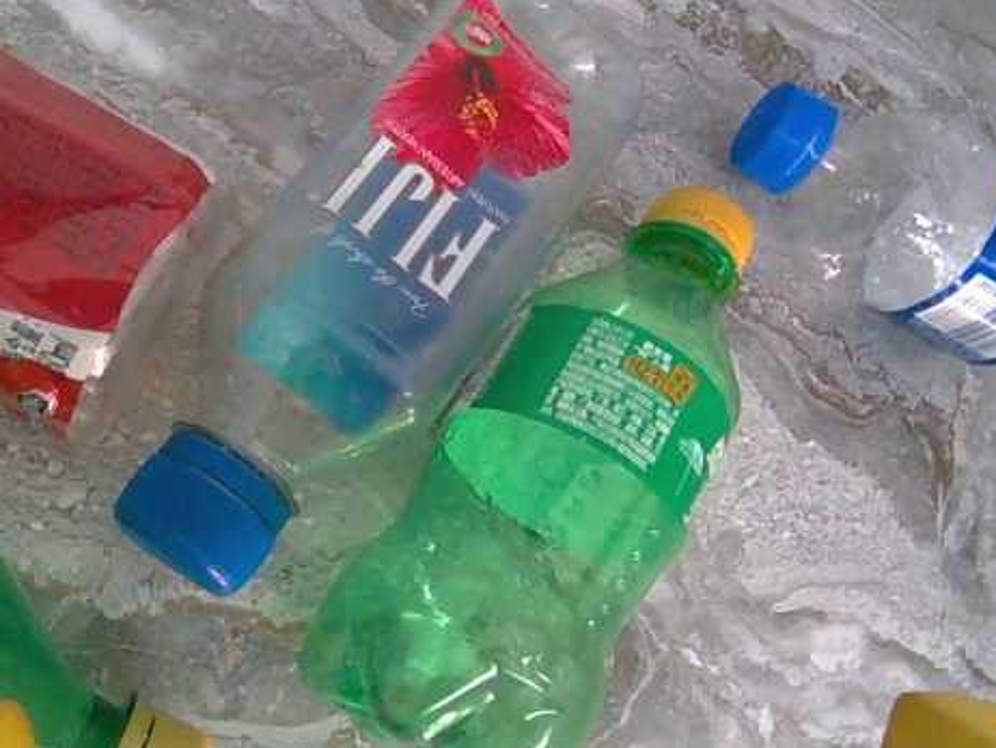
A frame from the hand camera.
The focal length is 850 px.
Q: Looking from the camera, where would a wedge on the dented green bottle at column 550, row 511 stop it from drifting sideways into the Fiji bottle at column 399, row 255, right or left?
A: left
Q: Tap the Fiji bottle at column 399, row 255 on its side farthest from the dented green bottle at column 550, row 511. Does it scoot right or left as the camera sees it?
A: right
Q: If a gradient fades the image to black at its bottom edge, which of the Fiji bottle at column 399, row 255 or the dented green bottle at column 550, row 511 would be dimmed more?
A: the dented green bottle
